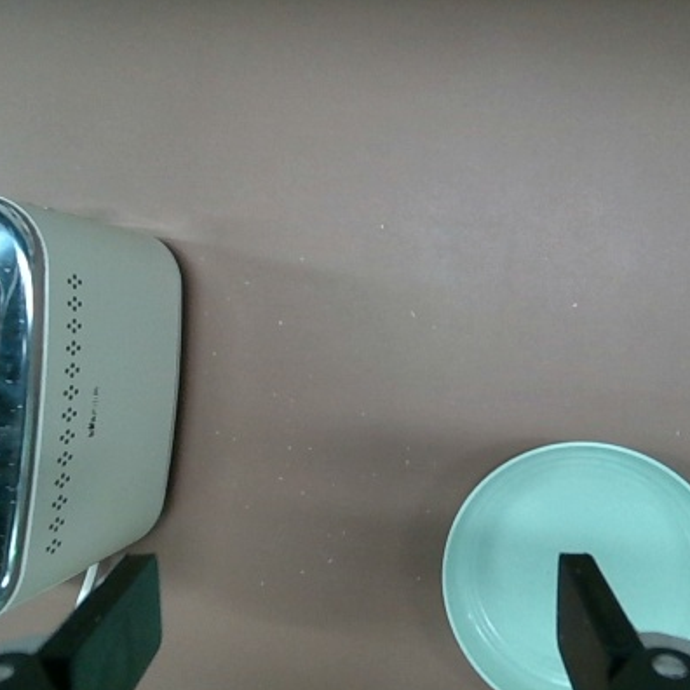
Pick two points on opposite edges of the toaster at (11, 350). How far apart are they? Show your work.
Physical size ≈ 22.9 cm
Edges: (11, 201), (11, 607)
Size in pixels = 607 - 201 = 406 px
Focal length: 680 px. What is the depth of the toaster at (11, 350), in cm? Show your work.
Depth = focal length · physical size / size in pixels = 680 · 22.9 / 406 = 38.4 cm
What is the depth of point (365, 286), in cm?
52.1
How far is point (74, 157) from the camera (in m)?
0.568
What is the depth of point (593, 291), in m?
0.491
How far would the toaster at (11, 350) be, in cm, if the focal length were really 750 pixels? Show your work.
Depth = focal length · physical size / size in pixels = 750 · 22.9 / 406 = 42.3 cm
